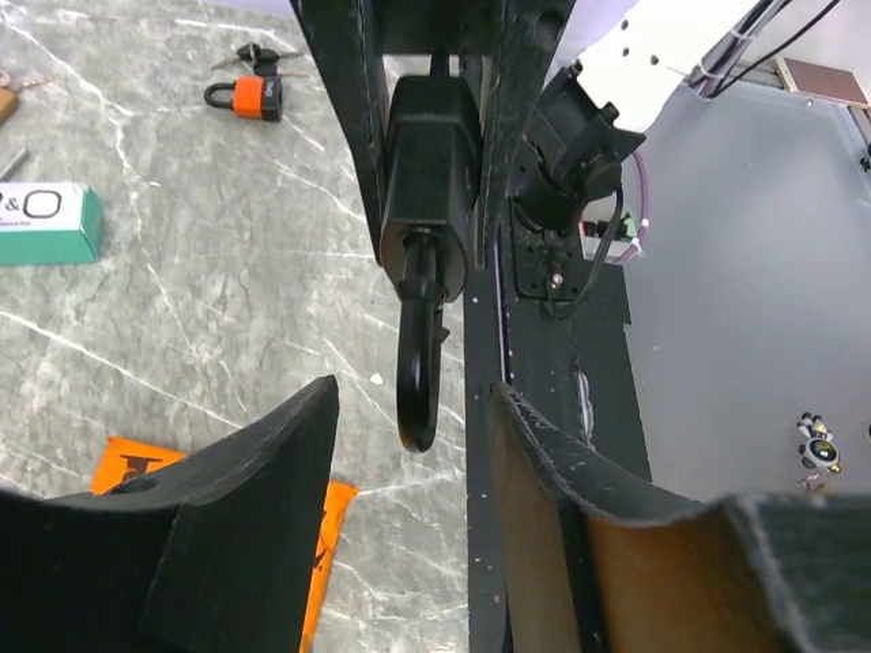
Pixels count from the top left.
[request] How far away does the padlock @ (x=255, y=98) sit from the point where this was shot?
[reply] Approximately 50.5 centimeters.
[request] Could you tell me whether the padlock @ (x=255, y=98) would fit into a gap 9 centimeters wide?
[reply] Yes.
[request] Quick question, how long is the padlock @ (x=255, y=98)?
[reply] It's about 7.6 centimeters long.
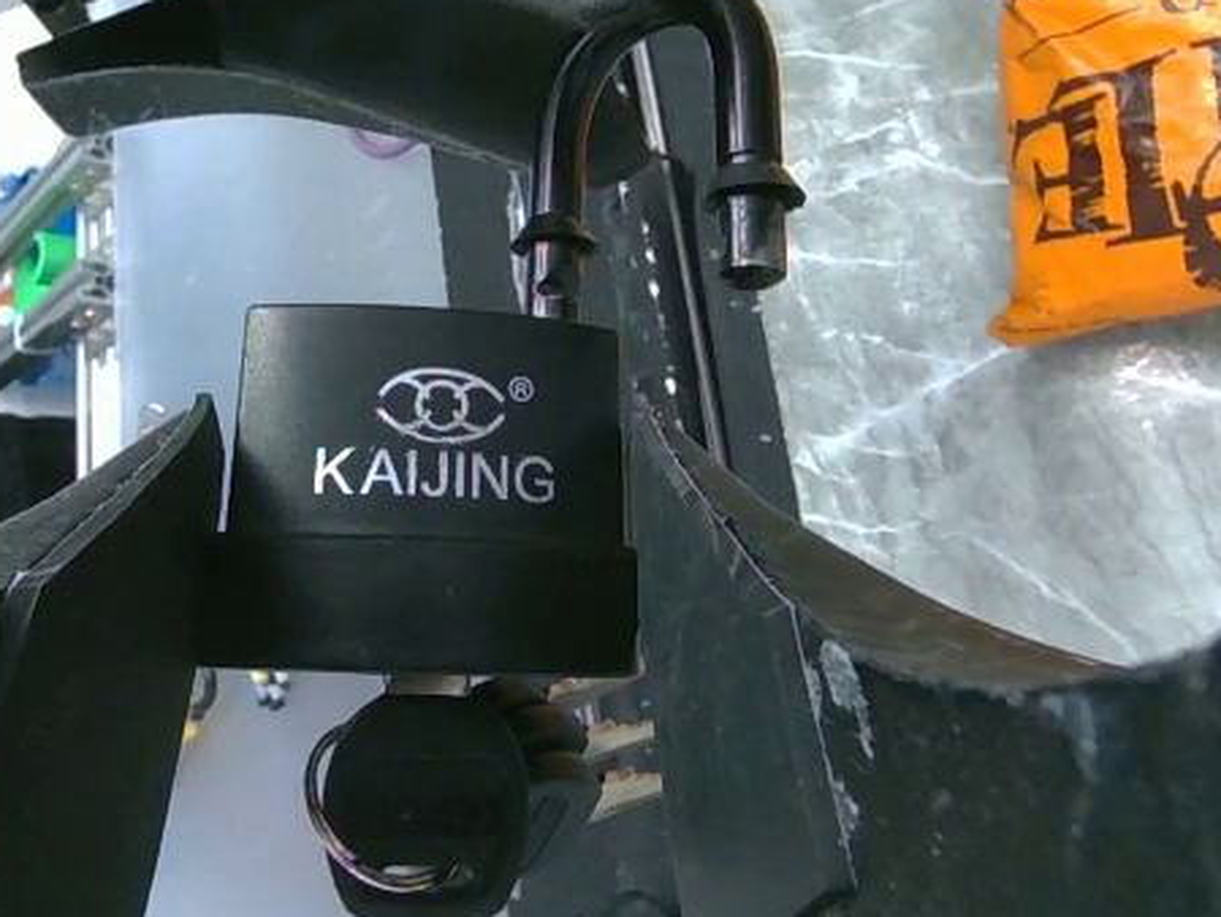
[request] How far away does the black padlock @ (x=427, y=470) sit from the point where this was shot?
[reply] Approximately 13.5 centimeters.
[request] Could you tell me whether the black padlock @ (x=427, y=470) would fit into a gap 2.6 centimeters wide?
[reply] No.
